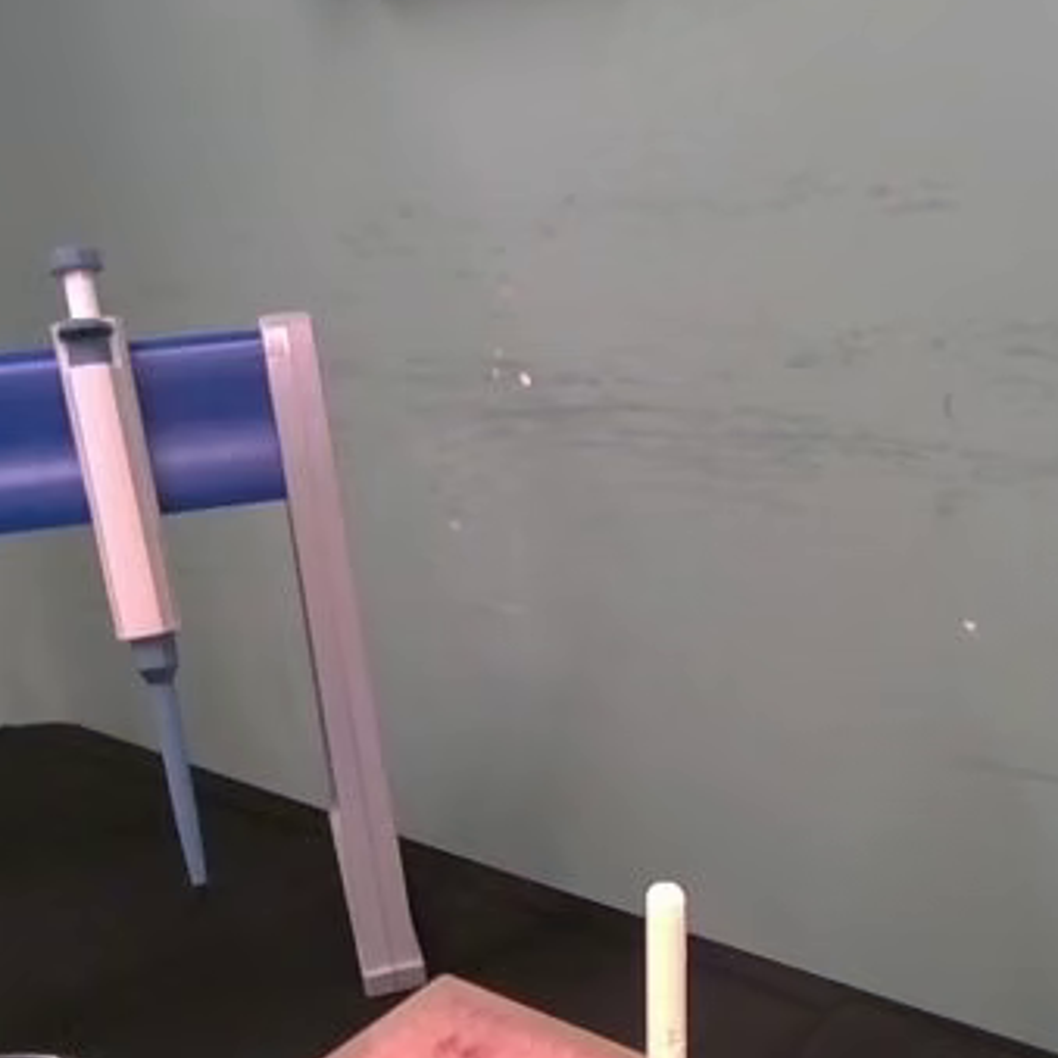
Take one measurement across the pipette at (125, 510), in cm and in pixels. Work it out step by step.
True size ≈ 24.6 cm
Edges: (70, 246), (203, 885)
Size in pixels = sqrt((203 - 70)^2 + (885 - 246)^2) = 653 px
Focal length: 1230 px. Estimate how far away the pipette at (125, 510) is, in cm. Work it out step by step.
Distance = focal length * true size / size in pixels = 1230 * 24.6 / 653 = 46.3 cm
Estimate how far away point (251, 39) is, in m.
0.898
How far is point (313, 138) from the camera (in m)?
0.896
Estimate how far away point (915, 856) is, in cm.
79.6
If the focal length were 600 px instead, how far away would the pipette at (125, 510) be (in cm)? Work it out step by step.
Distance = focal length * true size / size in pixels = 600 * 24.6 / 653 = 22.6 cm
